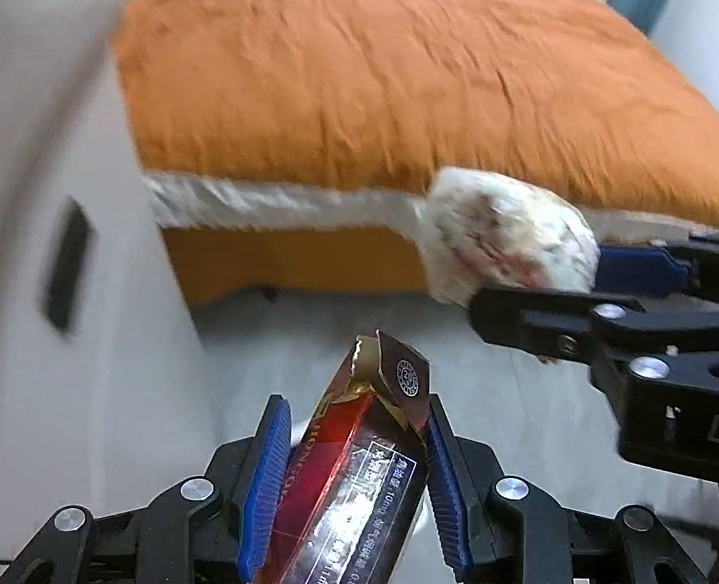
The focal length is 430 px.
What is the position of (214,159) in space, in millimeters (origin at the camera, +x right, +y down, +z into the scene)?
(-201, -186, 557)

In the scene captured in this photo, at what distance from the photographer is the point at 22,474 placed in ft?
0.444

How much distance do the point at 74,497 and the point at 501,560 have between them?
0.232m

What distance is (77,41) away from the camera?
17.3cm

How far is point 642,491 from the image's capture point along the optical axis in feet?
2.889

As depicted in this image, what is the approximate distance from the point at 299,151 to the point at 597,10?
172.4cm

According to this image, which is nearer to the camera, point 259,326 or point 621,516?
point 621,516

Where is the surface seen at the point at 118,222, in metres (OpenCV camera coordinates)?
(-0.190, -0.057, 0.299)

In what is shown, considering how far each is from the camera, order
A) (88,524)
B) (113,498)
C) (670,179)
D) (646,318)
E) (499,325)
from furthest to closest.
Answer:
(670,179) → (113,498) → (499,325) → (646,318) → (88,524)

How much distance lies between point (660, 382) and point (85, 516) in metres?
0.106

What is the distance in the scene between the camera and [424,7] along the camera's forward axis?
909mm

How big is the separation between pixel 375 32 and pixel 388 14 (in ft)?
0.431

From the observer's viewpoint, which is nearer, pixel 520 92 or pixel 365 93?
pixel 365 93

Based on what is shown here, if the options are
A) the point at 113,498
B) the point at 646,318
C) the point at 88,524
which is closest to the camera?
the point at 88,524

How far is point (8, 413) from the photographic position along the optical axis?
0.133 metres

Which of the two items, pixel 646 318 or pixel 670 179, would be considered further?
pixel 670 179

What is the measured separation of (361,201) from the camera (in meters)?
0.643

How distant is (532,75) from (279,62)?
537 mm

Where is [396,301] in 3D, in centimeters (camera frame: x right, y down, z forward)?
(9.2, 2.3, 106.9)

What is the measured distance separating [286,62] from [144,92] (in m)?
0.241

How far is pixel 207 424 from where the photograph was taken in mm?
673

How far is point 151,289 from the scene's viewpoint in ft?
1.289

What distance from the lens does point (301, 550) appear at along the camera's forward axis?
7.7cm
